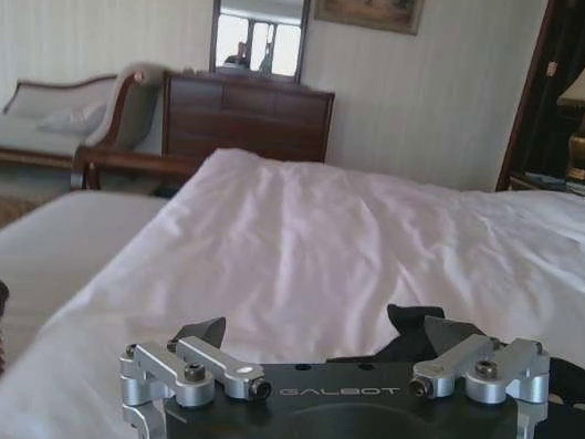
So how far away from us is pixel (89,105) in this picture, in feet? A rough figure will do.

approx. 9 ft

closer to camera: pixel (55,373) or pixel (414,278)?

pixel (55,373)

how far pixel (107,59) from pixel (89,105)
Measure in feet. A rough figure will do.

approx. 2 ft

